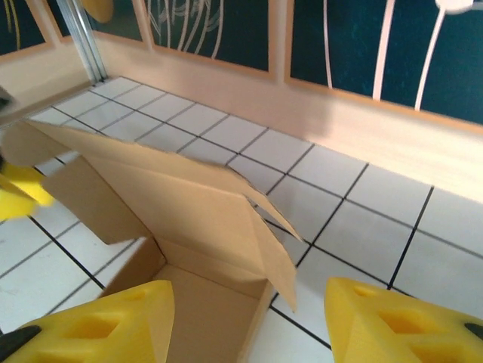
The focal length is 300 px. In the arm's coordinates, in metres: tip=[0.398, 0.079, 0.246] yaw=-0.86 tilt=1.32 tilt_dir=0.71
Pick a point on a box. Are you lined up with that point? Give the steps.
Box: pixel (208, 243)
Where the gripper would land if lowered vertically: below the picture
Offset right in the picture ≈ -0.039 m
Offset up in the picture ≈ 0.133 m
Picture right, in the arm's axes = (cos(yaw), sin(yaw)) = (cos(-0.86), sin(-0.86)) = (0.652, -0.758)
Picture up, in the arm's axes = (-sin(yaw), cos(yaw)) = (0.758, 0.652)
Move = offset right * picture right + offset up * picture up = -0.039 * (0.652, -0.758) + 0.133 * (0.758, 0.652) = (0.075, 0.116) m
Target = tip + move = (0.398, 0.079) + (0.075, 0.116) = (0.473, 0.195) m
Length of the move = sqrt(0.075^2 + 0.116^2) = 0.138 m
Lined up (within 0.02 m)? 0.138 >= 0.02, so no
